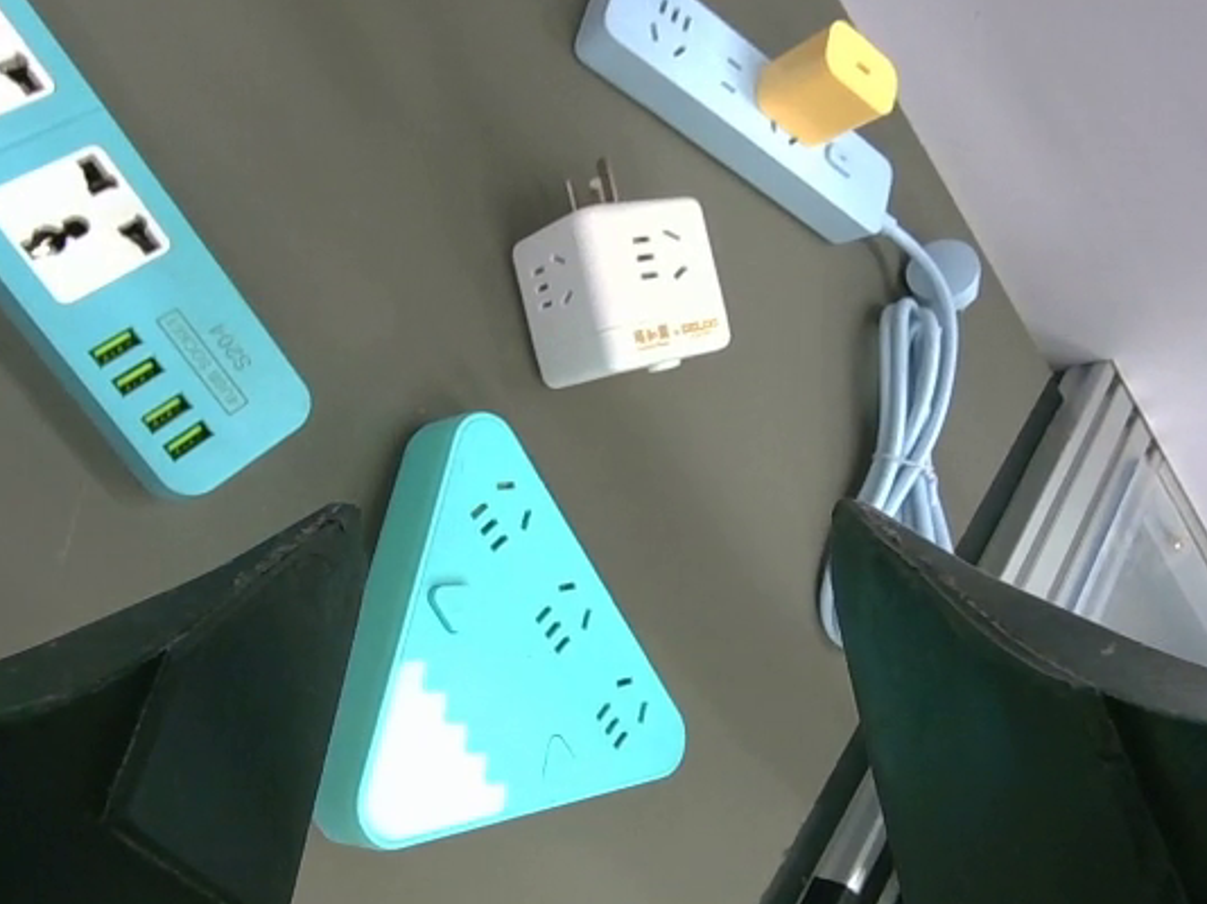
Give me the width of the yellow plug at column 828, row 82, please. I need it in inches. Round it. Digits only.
2
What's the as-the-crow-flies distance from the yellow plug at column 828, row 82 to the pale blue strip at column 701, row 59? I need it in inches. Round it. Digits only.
2
